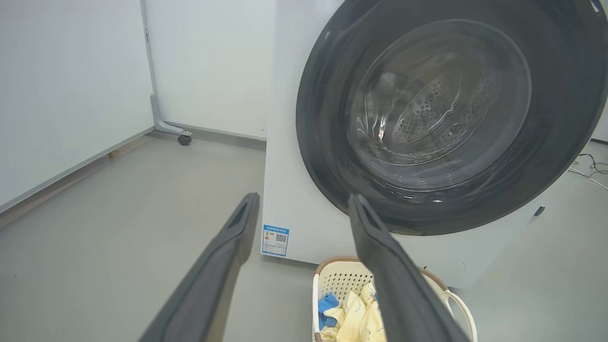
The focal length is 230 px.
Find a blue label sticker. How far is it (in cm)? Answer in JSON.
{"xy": [275, 235], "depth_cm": 58.7}
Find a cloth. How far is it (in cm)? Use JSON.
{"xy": [328, 303], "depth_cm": 53.0}
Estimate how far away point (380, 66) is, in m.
0.39
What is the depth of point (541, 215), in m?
1.03
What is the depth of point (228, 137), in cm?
126.2
